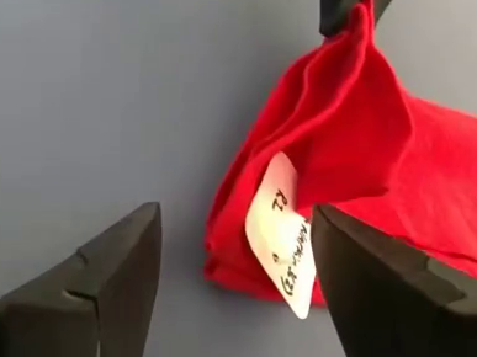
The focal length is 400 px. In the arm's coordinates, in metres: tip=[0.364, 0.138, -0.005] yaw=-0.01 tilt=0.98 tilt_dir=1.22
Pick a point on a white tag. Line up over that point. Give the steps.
White tag: at (285, 239)
Where the gripper would land: (238, 215)
Error right in the picture ~ 0.016 m
Error up in the picture ~ -0.004 m
Picture right, in the arm's axes = (cos(yaw), sin(yaw)) = (cos(-0.01), sin(-0.01)) = (1.000, -0.010)
Picture up, in the arm's axes = (-sin(yaw), cos(yaw)) = (0.010, 1.000)
Move = error right * picture right + error up * picture up = 0.016 * (1.000, -0.010) + (-0.004) * (0.010, 1.000) = (0.016, -0.004) m
Goal = tip + move = (0.364, 0.138) + (0.016, -0.004) = (0.380, 0.134) m
Length of the move = sqrt(0.016**2 + (-0.004)**2) = 0.016 m
Lined up to begin with (within 0.02 m)? 0.016 < 0.02, so yes
